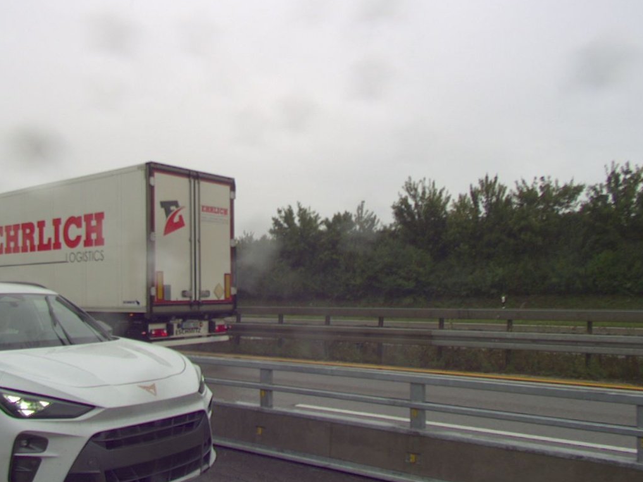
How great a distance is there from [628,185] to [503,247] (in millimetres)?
6831

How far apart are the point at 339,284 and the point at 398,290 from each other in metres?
4.40

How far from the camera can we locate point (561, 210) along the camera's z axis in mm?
38451

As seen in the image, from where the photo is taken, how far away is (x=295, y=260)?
13.2 metres

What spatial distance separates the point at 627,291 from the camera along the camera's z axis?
34898 mm

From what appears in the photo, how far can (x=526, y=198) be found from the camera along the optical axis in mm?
37546

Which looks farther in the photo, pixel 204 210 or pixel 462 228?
pixel 462 228

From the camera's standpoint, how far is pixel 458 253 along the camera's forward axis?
130ft

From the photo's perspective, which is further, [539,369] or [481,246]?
[481,246]

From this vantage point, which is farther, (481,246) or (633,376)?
(481,246)

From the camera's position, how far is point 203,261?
10991 millimetres

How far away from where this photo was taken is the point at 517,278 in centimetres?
3769

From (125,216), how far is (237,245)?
2407 mm

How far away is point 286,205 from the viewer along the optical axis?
514 inches

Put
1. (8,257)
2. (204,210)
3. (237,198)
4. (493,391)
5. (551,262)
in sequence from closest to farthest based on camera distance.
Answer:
(493,391)
(204,210)
(237,198)
(8,257)
(551,262)

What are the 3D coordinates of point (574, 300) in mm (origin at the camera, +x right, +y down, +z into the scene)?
(13159, 3111, 35790)

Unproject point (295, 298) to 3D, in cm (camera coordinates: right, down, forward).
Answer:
(-56, 117, 1312)

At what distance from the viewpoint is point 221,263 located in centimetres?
1163

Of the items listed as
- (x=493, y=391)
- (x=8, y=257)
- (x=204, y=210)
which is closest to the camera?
(x=493, y=391)

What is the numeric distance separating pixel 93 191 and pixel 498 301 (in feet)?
96.1

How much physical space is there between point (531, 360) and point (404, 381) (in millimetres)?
2964

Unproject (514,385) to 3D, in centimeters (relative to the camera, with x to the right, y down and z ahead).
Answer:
(305, 227, 1064)

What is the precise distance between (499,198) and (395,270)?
733 centimetres
